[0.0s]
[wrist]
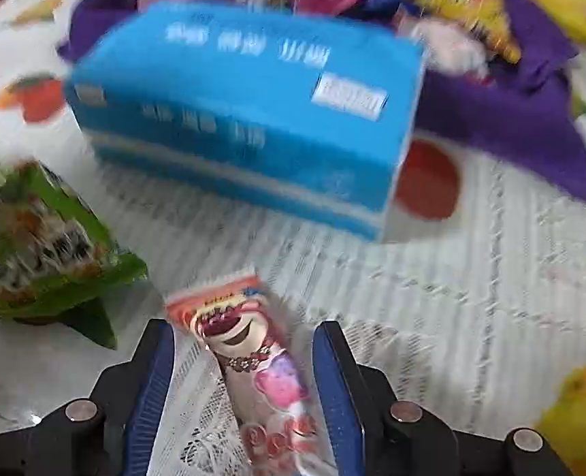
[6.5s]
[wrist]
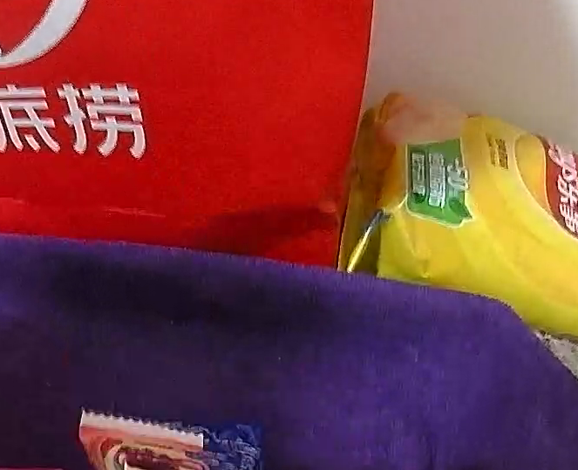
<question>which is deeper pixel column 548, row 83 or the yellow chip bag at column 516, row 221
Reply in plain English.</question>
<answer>Of pixel column 548, row 83 and the yellow chip bag at column 516, row 221, the more distant from the viewpoint is pixel column 548, row 83.</answer>
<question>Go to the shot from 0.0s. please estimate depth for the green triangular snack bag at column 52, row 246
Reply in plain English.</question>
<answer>The distance between the lens and the green triangular snack bag at column 52, row 246 is 0.139 m.</answer>
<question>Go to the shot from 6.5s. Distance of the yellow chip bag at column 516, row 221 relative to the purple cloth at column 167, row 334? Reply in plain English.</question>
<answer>The actual distance between the purple cloth at column 167, row 334 and the yellow chip bag at column 516, row 221 is close to 0.152 m.</answer>
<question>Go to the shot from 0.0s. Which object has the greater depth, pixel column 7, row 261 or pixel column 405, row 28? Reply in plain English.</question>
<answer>Between pixel column 405, row 28 and pixel column 7, row 261, the one that lies farther from the camera is pixel column 405, row 28.</answer>
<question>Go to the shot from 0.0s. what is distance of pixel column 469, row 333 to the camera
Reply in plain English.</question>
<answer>Relative to the camera, pixel column 469, row 333 sits at a depth of 0.160 m.</answer>
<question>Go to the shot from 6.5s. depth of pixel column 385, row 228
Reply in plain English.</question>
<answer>The z-distance from the camera to pixel column 385, row 228 is 0.208 m.</answer>
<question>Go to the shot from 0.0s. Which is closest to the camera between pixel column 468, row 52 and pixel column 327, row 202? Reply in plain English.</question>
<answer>When pixel column 468, row 52 and pixel column 327, row 202 are compared by distance to the camera, the closer is pixel column 327, row 202.</answer>
